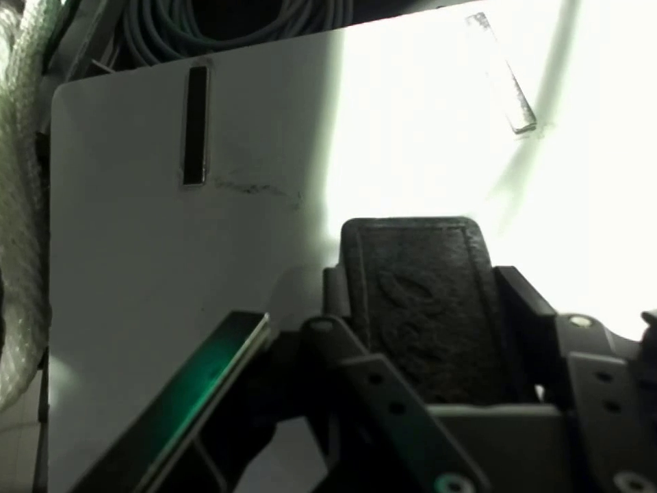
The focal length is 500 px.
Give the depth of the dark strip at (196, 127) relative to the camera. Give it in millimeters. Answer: 234 millimeters.
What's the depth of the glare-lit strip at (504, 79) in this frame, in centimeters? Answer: 21.8 centimeters.
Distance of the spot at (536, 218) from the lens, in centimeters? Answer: 20.3 centimeters.
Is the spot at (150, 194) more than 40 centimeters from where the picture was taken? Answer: No.
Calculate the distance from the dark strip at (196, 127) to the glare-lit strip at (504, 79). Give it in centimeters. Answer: 14.0 centimeters.
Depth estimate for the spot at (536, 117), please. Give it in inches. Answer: 8.4 inches.
